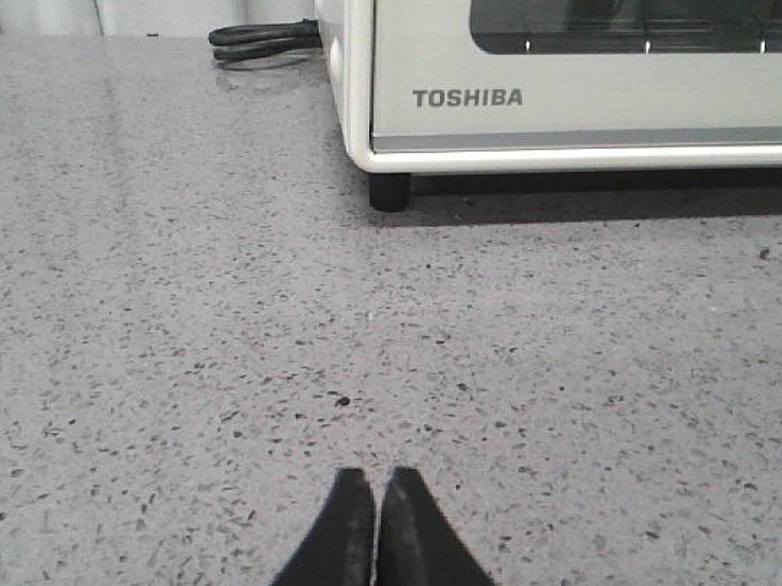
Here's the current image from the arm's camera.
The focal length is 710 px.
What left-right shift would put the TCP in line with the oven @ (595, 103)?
right by 81 mm
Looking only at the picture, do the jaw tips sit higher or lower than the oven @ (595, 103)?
lower
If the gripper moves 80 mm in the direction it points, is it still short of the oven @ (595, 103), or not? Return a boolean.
true
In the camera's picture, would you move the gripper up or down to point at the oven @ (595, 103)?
up
